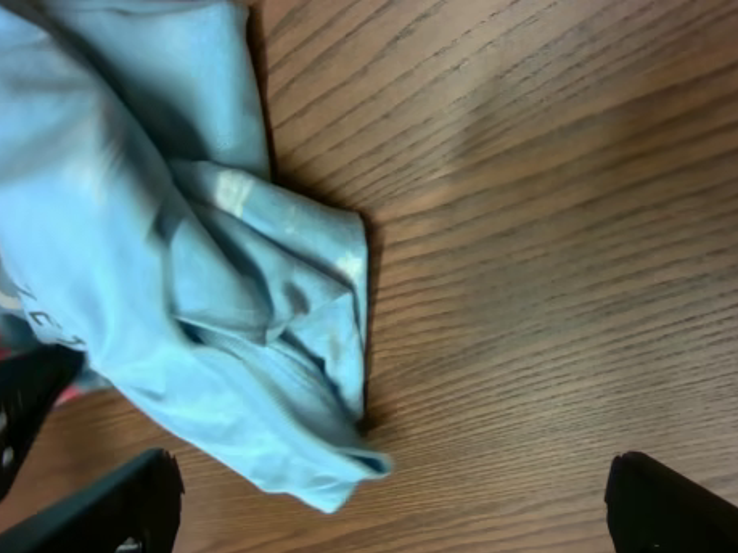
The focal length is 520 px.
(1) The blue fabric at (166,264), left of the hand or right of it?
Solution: left
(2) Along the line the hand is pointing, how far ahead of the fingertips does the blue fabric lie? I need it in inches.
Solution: approximately 4.0 inches
